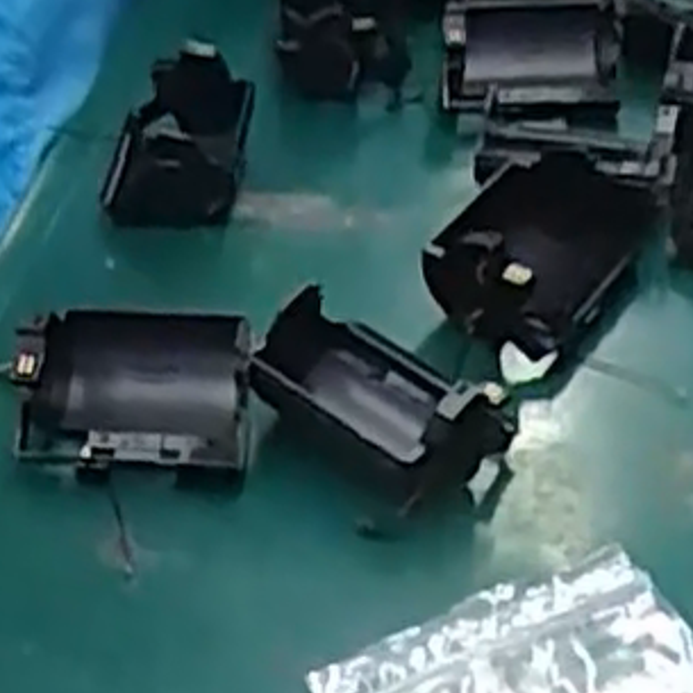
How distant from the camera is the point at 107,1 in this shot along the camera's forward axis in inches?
33.32

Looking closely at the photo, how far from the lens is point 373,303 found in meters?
0.518

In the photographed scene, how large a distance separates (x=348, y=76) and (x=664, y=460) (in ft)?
0.806

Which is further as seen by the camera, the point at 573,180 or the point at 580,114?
the point at 580,114

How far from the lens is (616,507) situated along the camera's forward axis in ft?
1.412

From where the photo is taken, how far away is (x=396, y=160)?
0.596m

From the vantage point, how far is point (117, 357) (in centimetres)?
46.2

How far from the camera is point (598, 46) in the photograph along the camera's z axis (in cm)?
61.1

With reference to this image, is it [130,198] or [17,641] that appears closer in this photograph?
[17,641]

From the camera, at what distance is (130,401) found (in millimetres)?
458

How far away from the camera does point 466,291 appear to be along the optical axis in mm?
484

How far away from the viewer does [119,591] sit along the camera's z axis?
409 millimetres

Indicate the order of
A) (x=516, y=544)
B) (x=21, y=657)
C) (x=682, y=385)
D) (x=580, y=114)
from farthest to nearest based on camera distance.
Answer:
(x=580, y=114) > (x=682, y=385) > (x=516, y=544) > (x=21, y=657)

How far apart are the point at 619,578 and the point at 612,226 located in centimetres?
15.8

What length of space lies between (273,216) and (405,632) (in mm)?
208

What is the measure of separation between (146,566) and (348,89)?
0.898 ft

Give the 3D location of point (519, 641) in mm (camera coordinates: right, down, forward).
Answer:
(46, 79, 393)

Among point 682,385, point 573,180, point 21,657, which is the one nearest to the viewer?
point 21,657

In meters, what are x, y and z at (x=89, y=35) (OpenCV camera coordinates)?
(-0.155, -0.188, 0.869)

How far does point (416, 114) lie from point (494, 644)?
285 millimetres

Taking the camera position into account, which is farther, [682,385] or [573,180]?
[573,180]

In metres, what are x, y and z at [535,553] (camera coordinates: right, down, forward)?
(0.053, 0.059, 0.422)

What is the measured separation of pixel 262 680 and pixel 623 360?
0.566ft
